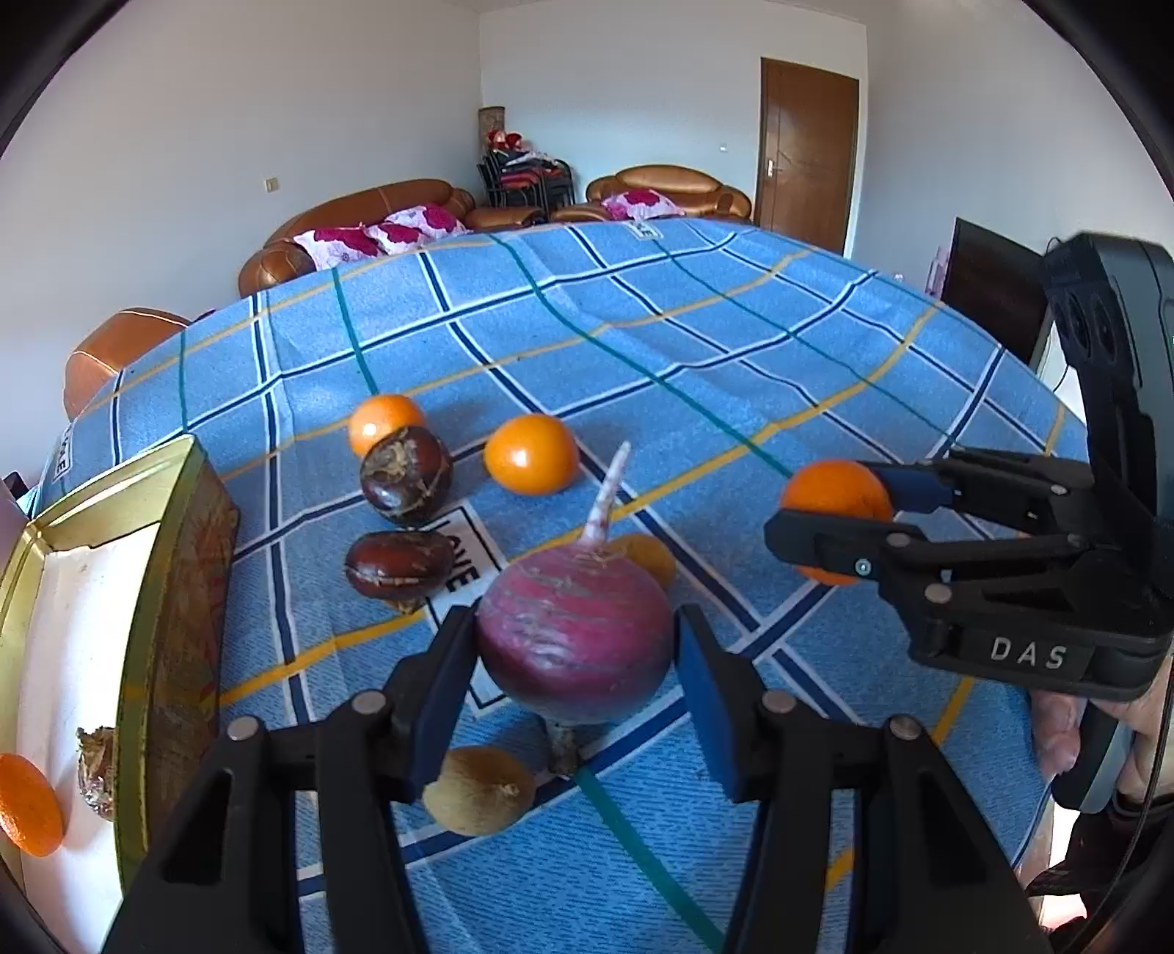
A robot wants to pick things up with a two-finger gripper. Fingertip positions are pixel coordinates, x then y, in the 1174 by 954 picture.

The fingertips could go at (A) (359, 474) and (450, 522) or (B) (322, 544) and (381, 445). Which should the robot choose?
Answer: A

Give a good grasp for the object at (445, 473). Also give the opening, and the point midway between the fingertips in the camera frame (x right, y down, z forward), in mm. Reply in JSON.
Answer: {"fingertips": [[352, 488], [473, 489]], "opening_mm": 62, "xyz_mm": [-74, -6, 192]}

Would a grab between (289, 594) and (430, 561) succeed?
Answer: No

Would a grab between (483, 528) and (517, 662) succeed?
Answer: No

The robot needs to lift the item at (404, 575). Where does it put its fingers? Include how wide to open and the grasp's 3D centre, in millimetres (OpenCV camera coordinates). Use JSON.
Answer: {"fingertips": [[313, 599], [517, 560]], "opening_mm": 83, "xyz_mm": [-61, 29, 156]}

